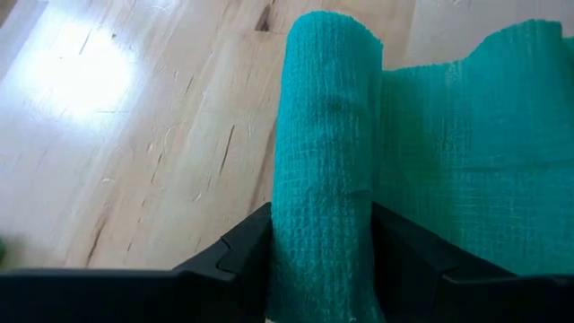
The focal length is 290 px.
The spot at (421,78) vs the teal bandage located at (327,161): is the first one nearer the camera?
No.
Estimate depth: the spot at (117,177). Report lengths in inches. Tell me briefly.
Roughly 5.4 inches from the viewpoint.
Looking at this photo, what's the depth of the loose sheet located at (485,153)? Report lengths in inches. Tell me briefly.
Approximately 4.1 inches.
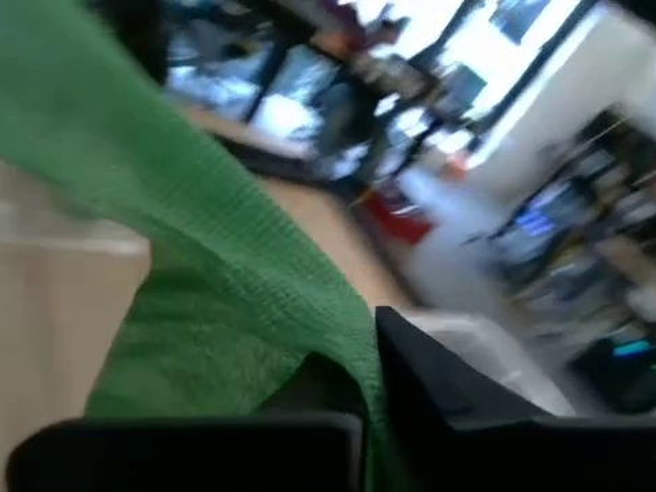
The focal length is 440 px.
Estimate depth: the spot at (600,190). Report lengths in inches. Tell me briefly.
Roughly 130.4 inches from the viewpoint.
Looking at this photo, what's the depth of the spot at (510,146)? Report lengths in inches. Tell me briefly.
Approximately 149.1 inches.
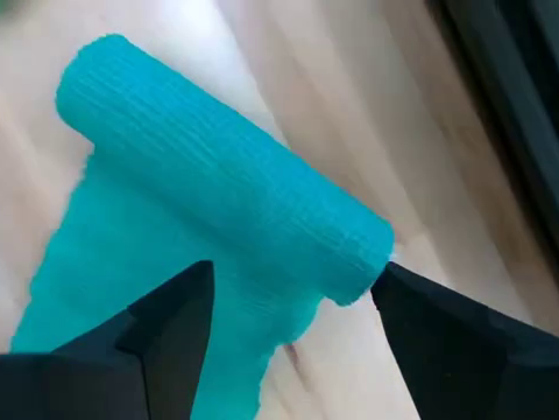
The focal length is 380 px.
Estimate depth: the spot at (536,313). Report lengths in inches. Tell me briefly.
Roughly 4.7 inches from the viewpoint.
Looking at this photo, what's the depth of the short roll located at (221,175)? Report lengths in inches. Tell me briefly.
Approximately 3.7 inches.
